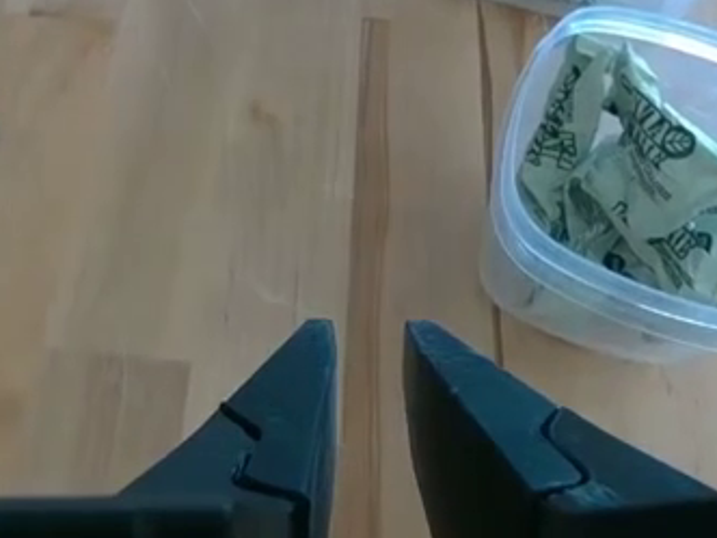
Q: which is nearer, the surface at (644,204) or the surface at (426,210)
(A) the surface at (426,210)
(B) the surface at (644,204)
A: B
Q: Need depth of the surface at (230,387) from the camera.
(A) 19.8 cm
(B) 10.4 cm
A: A
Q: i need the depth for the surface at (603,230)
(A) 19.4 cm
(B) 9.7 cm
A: A
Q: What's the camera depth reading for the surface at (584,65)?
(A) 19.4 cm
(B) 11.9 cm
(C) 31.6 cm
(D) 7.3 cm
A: A
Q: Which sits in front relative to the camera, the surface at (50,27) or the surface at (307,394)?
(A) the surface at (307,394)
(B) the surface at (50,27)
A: A
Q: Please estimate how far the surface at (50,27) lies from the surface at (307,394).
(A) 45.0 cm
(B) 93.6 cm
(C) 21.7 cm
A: C
